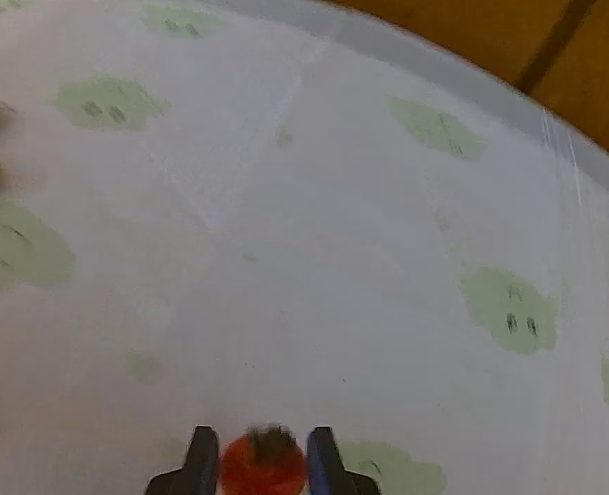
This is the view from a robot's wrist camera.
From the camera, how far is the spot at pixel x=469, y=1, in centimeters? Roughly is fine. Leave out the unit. 30
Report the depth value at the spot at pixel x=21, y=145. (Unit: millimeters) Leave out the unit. 187
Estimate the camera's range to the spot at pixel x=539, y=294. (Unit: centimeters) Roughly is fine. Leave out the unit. 21
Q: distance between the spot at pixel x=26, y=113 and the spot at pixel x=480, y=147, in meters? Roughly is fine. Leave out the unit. 0.28
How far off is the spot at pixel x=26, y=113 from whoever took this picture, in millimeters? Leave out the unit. 198
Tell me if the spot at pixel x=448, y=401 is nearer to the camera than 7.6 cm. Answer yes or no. no
